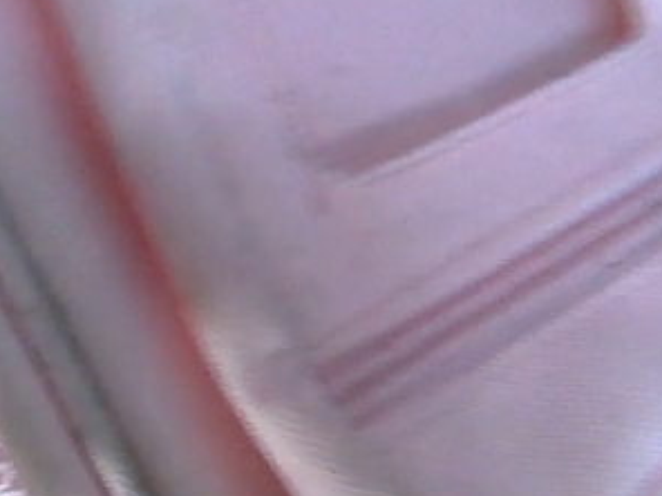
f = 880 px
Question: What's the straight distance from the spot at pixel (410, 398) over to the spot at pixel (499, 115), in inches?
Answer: 1.7 in

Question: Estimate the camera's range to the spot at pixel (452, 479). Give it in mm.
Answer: 112 mm

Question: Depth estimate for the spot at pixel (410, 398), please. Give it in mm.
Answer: 112 mm

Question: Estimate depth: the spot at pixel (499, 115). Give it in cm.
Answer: 12.8 cm

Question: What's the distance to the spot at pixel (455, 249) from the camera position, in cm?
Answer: 12.0 cm

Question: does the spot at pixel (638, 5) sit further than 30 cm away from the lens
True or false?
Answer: false

